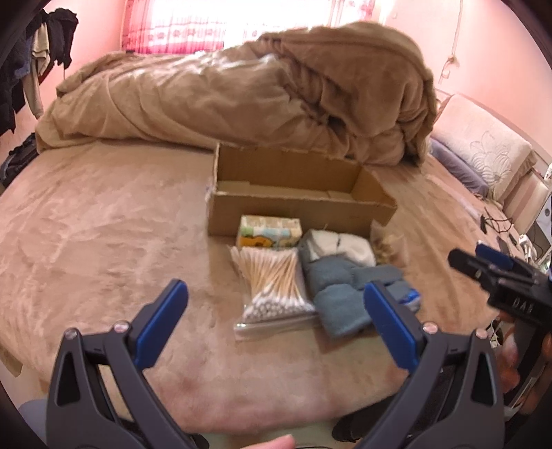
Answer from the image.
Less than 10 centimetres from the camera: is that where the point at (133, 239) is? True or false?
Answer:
false
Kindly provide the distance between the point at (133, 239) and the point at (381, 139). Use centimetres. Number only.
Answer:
58.5
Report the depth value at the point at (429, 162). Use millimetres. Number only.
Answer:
802
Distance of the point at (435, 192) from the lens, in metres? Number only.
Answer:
0.536
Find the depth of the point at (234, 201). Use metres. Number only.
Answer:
0.208
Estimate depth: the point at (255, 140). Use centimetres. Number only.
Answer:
41.1
